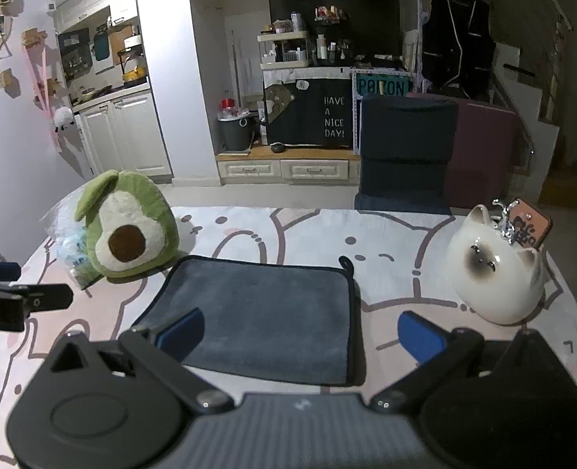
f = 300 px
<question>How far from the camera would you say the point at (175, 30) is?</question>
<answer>~159.2 centimeters</answer>
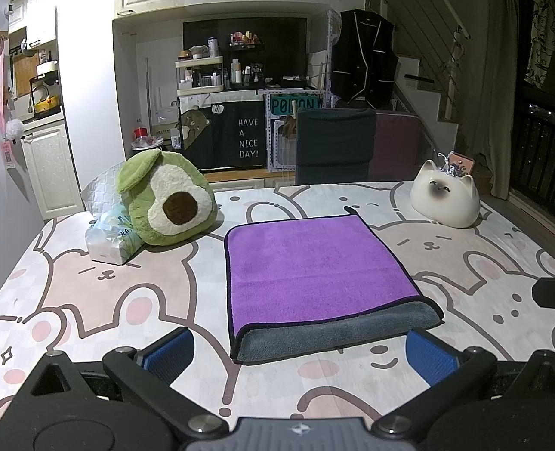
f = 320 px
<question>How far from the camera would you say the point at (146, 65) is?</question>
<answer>~215.7 centimeters</answer>
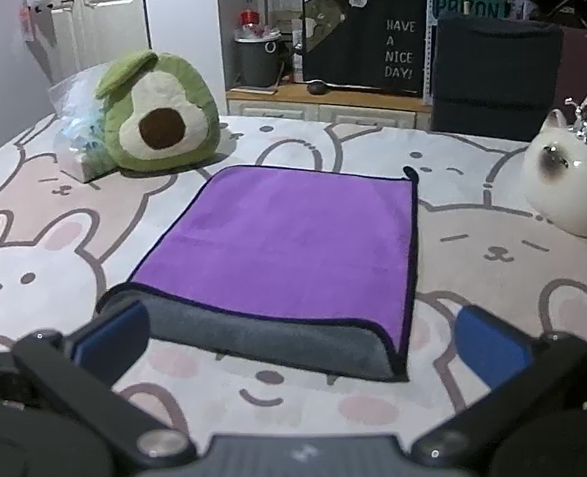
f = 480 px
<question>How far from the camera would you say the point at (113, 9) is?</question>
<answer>~227.9 centimeters</answer>
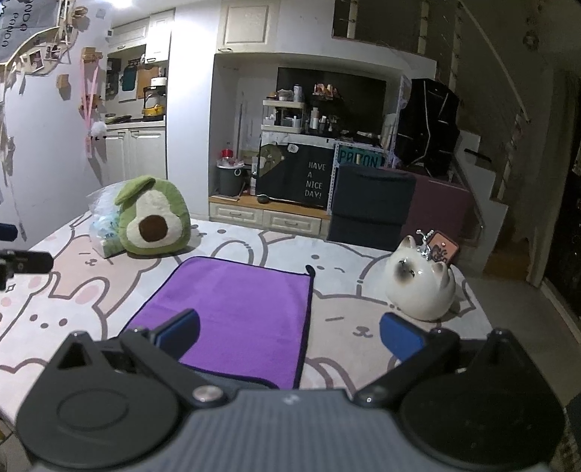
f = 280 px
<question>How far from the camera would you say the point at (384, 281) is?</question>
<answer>~55.7 centimeters</answer>
